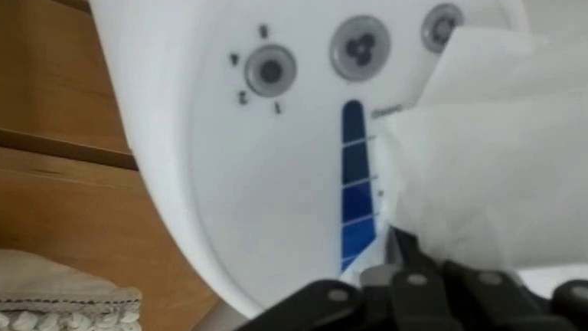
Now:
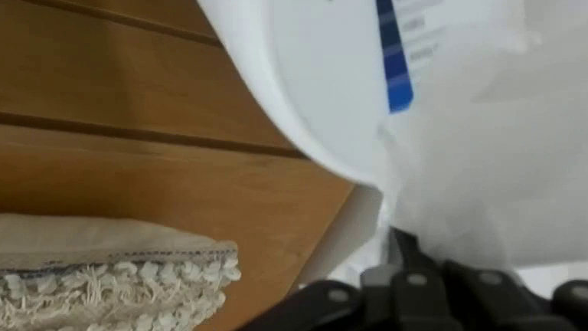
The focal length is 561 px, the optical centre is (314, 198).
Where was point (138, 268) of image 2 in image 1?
[10, 320]
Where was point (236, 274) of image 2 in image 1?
[135, 329]
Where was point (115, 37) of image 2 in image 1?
[32, 13]
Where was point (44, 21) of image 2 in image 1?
out of view
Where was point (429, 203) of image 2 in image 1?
moved
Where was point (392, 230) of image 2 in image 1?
on the gripper
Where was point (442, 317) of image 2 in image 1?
on the gripper
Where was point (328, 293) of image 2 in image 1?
on the gripper
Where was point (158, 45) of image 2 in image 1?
[86, 30]
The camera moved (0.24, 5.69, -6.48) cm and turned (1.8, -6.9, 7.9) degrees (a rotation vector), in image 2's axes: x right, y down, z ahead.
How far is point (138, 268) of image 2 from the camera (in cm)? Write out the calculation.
Same point in image 1: (10, 320)
Lens distortion: small
Corrected for the turn = (10, 320) rotated by (-1.8, 6.9, -7.9) degrees = (110, 366)
Parallax in y = 366 - 268 = 98 px
Pixels from centre = 366 - 198 = 168 px
Depth = (focal length * move down - pixels from centre * move ahead) / parallax = (561 * 5.69 - 168 * (-6.48)) / 98 = (3192.09 - (-1088.64)) / 98 = 4280.73 / 98 = 43.7 cm
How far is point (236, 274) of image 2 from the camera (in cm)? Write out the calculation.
Same point in image 1: (135, 329)
Lens distortion: small
Corrected for the turn = (135, 329) rotated by (-1.8, 6.9, -7.9) degrees = (226, 362)
Parallax in y = 362 - 274 = 88 px
Pixels from centre = 362 - 198 = 164 px
Depth = (focal length * move down - pixels from centre * move ahead) / parallax = (561 * 5.69 - 164 * (-6.48)) / 88 = (3192.09 - (-1062.72)) / 88 = 4254.81 / 88 = 48.4 cm
